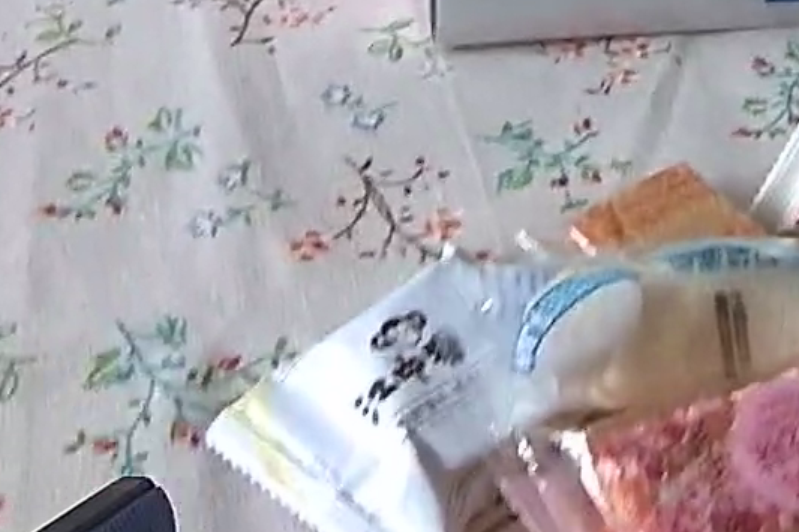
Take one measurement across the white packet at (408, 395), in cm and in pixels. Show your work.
Physical size ≈ 7.1 cm
Edges: (307, 522), (514, 263)
Size in pixels = √((514 - 307)² + (522 - 263)²) = 332 px
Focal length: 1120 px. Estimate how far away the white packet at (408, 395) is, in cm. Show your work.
Depth = focal length × physical size / size in pixels = 1120 × 7.1 / 332 = 24.0 cm
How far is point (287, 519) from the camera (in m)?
0.231
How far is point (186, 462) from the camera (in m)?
0.237
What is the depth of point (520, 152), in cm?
31.9
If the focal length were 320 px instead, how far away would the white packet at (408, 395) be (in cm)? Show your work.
Depth = focal length × physical size / size in pixels = 320 × 7.1 / 332 = 6.8 cm
